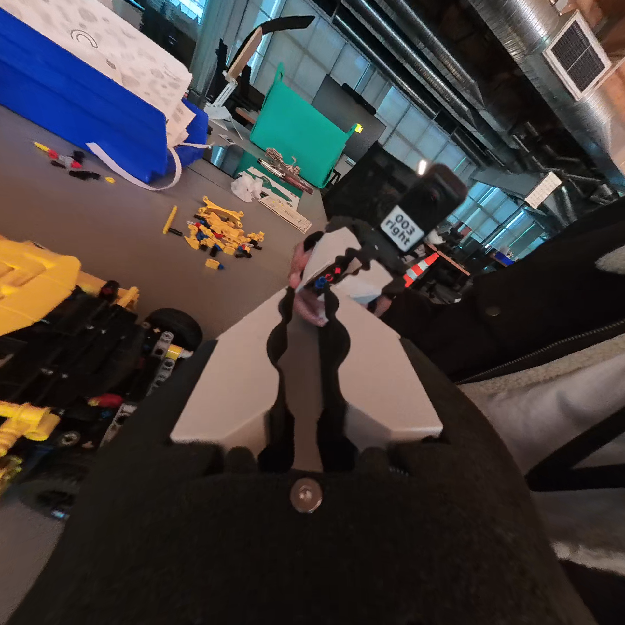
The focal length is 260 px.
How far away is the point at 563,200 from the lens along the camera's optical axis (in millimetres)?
4801

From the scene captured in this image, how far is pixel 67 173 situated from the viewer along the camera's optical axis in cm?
30.8

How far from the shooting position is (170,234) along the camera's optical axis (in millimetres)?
334

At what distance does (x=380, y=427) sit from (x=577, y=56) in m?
4.411

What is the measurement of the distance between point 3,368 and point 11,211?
0.207 metres

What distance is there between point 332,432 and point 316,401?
37 millimetres

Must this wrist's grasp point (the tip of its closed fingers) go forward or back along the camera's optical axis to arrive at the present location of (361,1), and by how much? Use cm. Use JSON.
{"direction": "forward", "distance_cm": 418.0}

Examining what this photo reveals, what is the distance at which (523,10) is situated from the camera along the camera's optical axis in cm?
245.7

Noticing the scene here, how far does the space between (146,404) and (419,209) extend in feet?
0.848

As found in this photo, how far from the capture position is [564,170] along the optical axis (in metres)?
4.613

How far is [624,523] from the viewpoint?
171 millimetres

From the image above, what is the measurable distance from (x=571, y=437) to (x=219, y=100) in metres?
1.629

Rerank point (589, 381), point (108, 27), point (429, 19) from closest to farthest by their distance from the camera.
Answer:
1. point (589, 381)
2. point (108, 27)
3. point (429, 19)

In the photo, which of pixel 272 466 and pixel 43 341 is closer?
pixel 43 341

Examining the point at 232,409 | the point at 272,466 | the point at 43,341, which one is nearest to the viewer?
the point at 232,409

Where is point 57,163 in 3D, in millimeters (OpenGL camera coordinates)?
(-297, 174, -305)

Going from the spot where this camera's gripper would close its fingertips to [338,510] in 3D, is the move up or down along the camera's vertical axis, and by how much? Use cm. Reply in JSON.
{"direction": "down", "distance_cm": 5.1}

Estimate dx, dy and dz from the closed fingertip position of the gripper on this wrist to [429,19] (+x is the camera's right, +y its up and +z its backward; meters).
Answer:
(1.739, 4.336, -3.744)

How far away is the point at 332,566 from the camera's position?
0.041 metres

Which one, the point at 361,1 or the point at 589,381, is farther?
the point at 361,1

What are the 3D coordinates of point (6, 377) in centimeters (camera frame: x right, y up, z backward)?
(-12.9, -2.7, -11.0)

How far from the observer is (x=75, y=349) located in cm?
13.3

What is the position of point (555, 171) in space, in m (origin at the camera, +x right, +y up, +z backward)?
(4.273, 2.487, -4.610)

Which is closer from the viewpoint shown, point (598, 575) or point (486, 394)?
point (598, 575)

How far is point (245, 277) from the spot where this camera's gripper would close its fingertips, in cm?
23.0

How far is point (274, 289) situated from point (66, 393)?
0.278 metres

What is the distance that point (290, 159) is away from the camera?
1.229 metres
